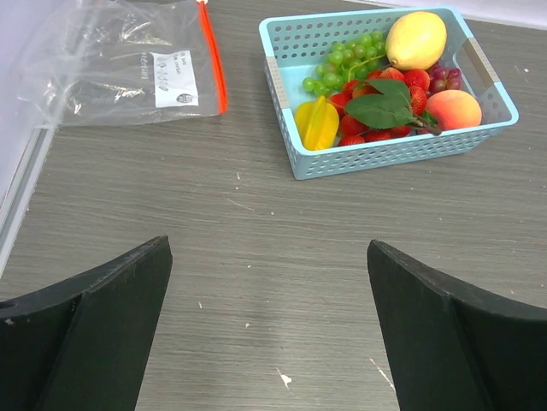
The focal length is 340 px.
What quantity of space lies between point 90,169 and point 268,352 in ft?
1.016

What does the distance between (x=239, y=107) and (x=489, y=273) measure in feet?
1.302

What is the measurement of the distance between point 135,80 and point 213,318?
33.2cm

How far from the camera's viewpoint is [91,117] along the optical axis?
44.6cm

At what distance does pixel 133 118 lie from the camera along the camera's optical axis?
1.466ft

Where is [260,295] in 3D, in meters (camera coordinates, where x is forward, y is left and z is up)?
(0.384, 0.016, -0.102)

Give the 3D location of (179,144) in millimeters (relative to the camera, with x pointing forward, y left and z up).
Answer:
(445, 125, 83)

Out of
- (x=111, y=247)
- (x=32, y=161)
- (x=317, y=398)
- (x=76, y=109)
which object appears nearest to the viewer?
(x=317, y=398)

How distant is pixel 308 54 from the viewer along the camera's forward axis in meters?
0.493

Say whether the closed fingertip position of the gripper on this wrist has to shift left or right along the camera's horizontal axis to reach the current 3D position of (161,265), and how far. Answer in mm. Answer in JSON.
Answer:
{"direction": "left", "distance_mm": 43}

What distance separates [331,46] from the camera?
1.607 feet

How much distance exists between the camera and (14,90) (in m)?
0.411

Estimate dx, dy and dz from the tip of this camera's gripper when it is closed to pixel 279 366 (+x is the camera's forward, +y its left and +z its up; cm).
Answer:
(20.9, -0.8, -15.5)

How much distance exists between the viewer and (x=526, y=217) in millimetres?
457

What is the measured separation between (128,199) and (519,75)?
64.3 centimetres

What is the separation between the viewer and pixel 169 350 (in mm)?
354

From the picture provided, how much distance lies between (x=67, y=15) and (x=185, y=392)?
1.761 ft

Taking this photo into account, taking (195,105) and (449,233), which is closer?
(195,105)

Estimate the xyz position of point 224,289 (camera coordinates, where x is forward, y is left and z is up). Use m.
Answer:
(0.383, 0.056, -0.095)

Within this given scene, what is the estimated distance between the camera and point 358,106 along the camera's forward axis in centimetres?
40.4

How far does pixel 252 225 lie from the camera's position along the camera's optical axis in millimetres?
414

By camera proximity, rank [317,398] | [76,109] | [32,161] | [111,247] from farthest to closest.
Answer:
[76,109] > [32,161] > [111,247] > [317,398]

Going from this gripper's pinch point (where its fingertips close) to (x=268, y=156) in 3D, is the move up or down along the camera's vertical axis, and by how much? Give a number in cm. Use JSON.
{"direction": "up", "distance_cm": 8.5}

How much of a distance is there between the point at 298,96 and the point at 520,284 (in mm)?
385

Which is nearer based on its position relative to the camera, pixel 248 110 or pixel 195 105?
pixel 195 105

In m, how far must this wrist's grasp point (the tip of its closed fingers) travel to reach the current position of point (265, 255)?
0.255

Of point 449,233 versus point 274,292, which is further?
point 449,233
